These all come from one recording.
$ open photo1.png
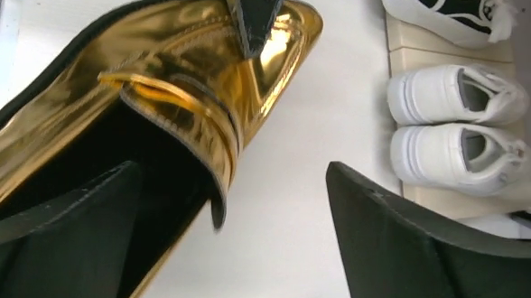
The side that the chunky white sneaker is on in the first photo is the right.
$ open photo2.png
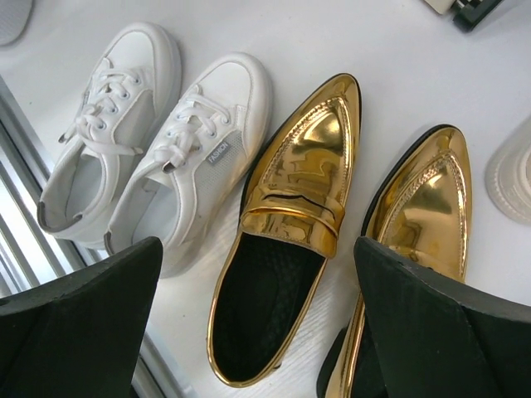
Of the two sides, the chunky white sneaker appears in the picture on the left.
